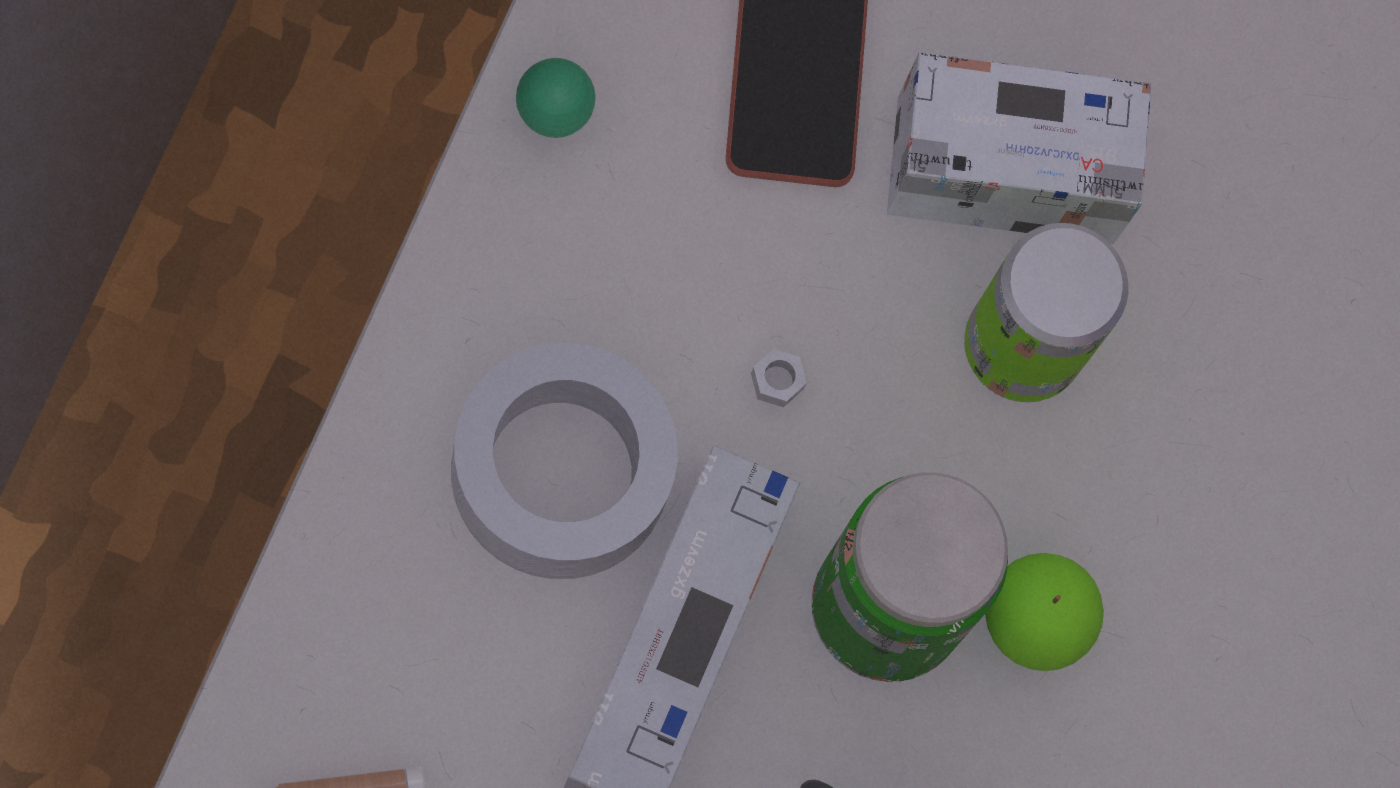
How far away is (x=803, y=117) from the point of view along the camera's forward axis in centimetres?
209.0

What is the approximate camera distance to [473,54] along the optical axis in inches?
115.09

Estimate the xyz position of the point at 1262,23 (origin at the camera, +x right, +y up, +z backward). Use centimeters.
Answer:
(31.3, 20.6, -214.0)

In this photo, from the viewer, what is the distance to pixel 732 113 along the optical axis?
82.18 inches

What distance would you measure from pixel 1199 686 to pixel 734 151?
38.0cm

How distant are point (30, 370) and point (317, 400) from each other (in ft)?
0.765

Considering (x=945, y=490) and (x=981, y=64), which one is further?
(x=981, y=64)

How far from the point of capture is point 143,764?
2.763m

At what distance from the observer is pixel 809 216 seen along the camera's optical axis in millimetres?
2085

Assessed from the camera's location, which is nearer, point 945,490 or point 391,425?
point 945,490

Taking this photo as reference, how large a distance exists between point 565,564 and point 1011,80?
34.9 centimetres

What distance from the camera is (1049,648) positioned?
198.8 cm

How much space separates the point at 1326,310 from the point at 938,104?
0.828 ft

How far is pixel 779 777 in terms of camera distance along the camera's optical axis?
2.006 m

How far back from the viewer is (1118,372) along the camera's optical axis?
6.826ft

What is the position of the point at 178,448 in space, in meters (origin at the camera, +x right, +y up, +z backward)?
(-0.383, -0.040, -2.823)

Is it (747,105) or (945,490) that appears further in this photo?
(747,105)
